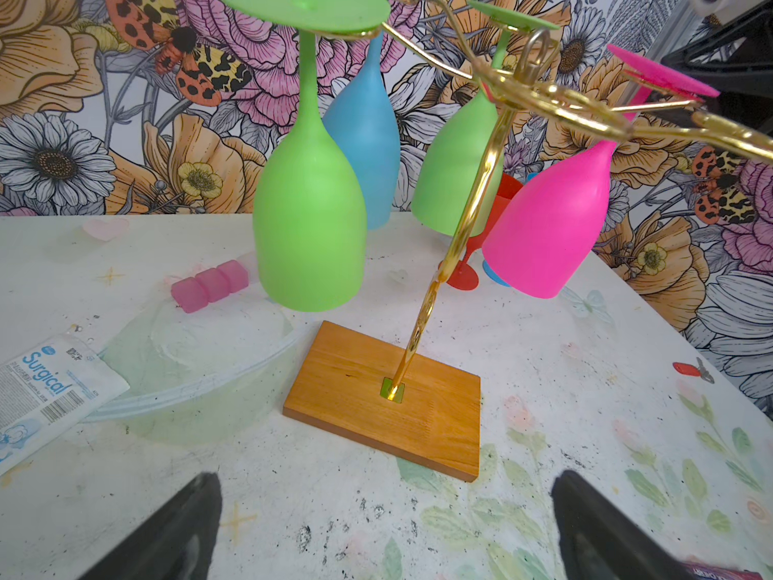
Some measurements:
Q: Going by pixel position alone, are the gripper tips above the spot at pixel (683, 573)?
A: Yes.
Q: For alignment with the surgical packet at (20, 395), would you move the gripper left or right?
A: My answer: left.
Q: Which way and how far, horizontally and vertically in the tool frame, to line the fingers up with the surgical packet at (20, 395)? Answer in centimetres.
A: Move the gripper 34 cm left and 13 cm down.
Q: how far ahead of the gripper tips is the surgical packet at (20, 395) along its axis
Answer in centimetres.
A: Close to 18 cm.
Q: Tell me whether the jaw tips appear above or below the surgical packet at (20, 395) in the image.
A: In the image, the jaw tips are below the surgical packet at (20, 395).
